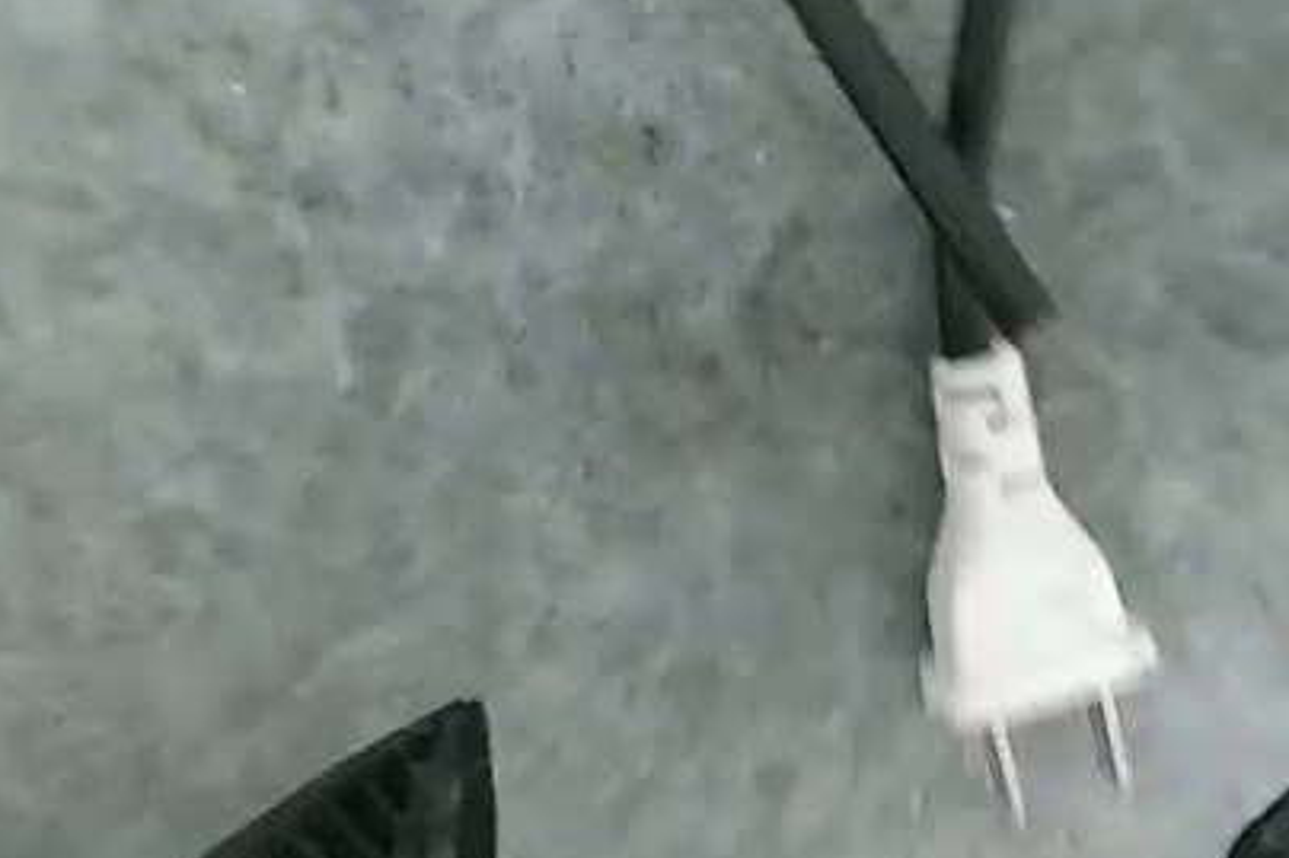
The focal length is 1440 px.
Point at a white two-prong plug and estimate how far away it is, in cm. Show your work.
Location: (1035, 633)
Edges: (931, 624), (1096, 547)
Size in pixels = √((1096 − 931)² + (624 − 547)²) = 182 px
True size ≈ 2.0 cm
Depth = focal length × true size / size in pixels = 1440 × 2.0 / 182 = 15.8 cm
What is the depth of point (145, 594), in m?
0.154
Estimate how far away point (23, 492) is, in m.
0.148
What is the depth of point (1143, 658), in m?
0.169
